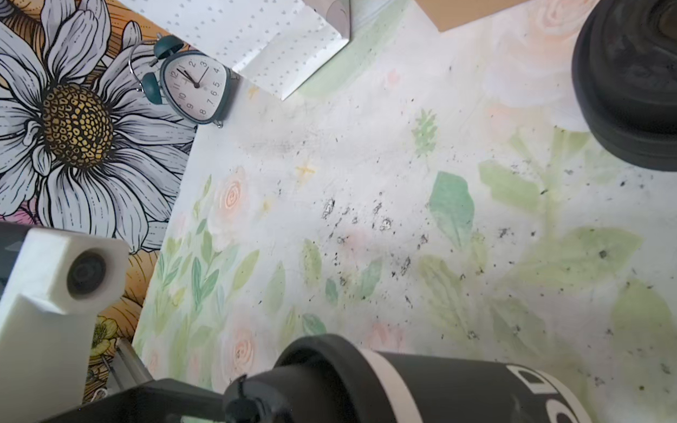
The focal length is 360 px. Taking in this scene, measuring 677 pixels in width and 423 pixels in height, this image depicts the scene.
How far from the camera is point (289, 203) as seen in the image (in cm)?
36.7

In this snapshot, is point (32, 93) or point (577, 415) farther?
point (32, 93)

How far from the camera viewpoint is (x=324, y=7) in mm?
338

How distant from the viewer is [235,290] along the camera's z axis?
1.324 feet

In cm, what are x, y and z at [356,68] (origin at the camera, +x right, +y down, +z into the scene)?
(1.9, -12.2, 34.0)

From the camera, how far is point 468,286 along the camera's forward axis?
20.7 cm

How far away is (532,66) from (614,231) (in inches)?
4.19

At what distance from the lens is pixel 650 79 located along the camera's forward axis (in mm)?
128

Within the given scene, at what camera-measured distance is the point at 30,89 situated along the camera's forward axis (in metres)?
0.531

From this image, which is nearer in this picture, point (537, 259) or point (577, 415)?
point (577, 415)

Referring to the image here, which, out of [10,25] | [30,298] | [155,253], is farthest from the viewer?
[155,253]

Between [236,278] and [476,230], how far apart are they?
0.910ft

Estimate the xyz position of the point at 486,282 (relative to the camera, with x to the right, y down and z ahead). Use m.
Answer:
(0.086, 0.039, 0.199)

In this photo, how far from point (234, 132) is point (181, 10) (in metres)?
0.179

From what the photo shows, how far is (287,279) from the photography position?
1.116ft

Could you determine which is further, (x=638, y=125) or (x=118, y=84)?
(x=118, y=84)

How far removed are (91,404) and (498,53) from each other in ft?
0.916

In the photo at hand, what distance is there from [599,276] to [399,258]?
0.124m

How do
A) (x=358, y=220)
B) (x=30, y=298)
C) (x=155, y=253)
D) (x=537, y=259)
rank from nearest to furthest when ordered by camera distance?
(x=30, y=298) → (x=537, y=259) → (x=358, y=220) → (x=155, y=253)

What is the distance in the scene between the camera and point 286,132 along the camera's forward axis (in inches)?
15.91

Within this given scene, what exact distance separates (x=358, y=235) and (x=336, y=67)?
0.169 meters

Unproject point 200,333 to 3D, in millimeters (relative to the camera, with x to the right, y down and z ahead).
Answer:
(-151, 129, 438)

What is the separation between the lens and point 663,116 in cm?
12.5
